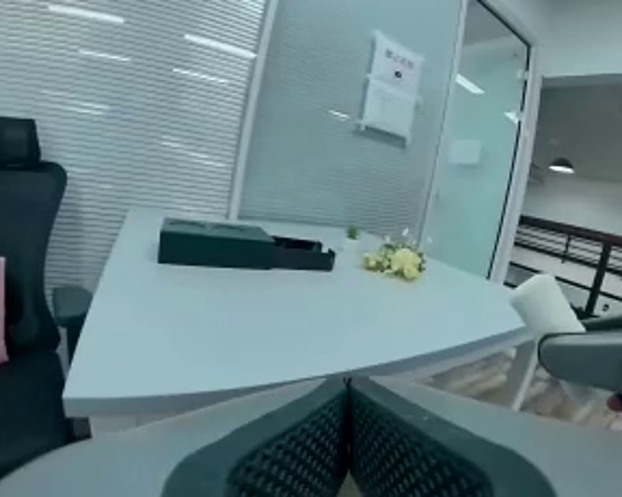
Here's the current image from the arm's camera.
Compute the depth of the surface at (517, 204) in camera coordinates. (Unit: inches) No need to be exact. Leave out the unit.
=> 92
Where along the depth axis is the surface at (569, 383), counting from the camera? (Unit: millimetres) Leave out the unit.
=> 151
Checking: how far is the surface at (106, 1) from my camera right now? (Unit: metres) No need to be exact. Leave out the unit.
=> 0.91
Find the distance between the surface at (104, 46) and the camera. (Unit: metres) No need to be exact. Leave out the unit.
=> 0.96
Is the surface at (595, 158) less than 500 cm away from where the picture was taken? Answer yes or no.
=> Yes.
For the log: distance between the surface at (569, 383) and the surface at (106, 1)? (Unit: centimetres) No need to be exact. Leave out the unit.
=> 152
